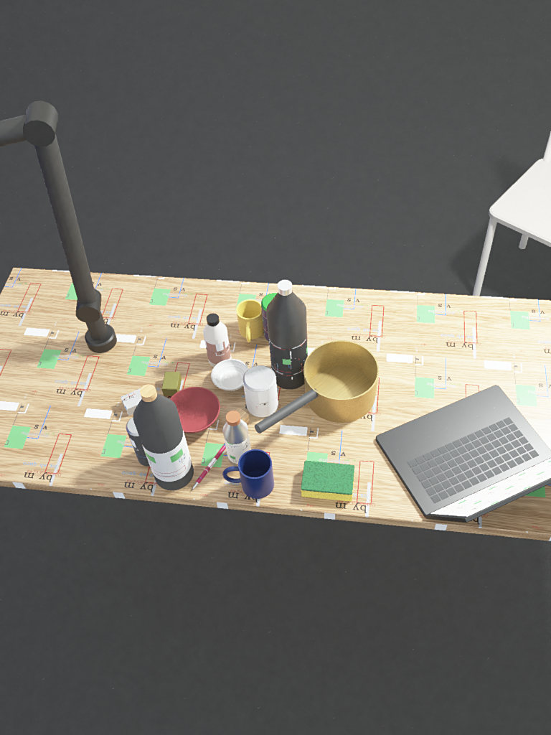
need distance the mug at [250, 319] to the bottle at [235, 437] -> Going straight from the mug at [250, 319] to the bottle at [235, 437] covers 0.37 m.
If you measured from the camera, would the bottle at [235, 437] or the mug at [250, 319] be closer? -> The bottle at [235, 437] and the mug at [250, 319] differ in depth, and the closer of them is the bottle.
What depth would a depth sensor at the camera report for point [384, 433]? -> Point [384, 433] sits 1.68 m from the camera.
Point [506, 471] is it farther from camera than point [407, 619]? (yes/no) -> no
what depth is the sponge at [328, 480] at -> Seen from the camera, the sponge at [328, 480] lies at a depth of 1.59 m.
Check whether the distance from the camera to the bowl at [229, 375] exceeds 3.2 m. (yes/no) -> no
